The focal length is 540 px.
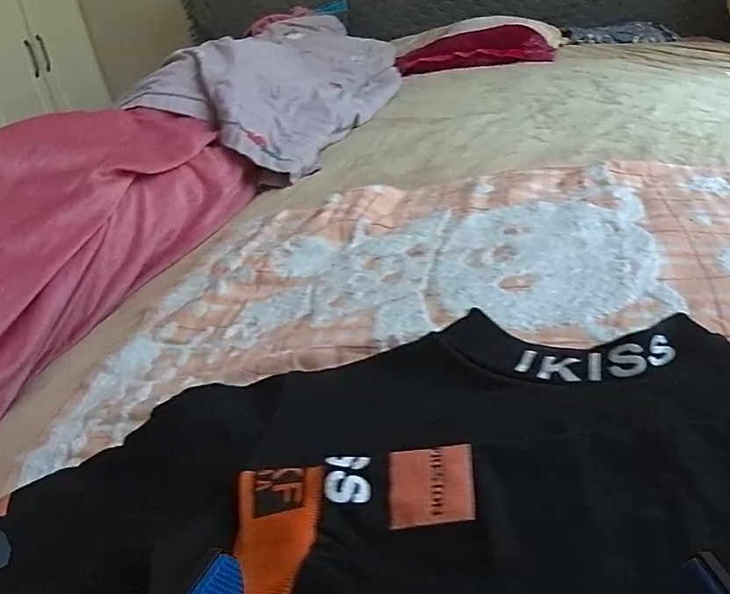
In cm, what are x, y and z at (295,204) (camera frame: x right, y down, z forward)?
(-9.6, -12.7, 72.7)

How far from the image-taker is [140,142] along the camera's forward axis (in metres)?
0.71

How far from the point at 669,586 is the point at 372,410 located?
0.19 metres

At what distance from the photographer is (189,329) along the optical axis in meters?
0.50

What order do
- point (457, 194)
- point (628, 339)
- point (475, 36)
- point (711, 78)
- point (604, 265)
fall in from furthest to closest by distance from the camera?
1. point (475, 36)
2. point (711, 78)
3. point (457, 194)
4. point (604, 265)
5. point (628, 339)

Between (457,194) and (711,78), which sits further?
(711,78)

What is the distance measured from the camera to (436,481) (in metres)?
0.25

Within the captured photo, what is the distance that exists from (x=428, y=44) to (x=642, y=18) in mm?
761

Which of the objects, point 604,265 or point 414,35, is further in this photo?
point 414,35

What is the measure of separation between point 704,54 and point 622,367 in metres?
1.32

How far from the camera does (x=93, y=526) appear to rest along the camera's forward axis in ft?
0.97

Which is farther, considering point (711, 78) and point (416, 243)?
point (711, 78)

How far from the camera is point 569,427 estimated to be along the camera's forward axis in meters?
0.26

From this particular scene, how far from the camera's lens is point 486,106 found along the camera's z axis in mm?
945

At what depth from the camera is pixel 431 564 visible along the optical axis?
0.21 metres

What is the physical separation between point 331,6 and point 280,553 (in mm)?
2013

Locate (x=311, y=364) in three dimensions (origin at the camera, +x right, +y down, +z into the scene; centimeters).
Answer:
(-3.7, 4.6, 37.3)

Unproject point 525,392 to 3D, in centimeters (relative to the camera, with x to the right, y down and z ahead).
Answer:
(8.8, 5.2, 28.4)

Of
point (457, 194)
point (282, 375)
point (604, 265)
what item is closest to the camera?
point (282, 375)

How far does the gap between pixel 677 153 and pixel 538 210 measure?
252mm

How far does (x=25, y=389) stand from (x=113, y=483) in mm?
329

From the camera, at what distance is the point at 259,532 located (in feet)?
0.81

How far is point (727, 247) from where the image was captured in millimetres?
375
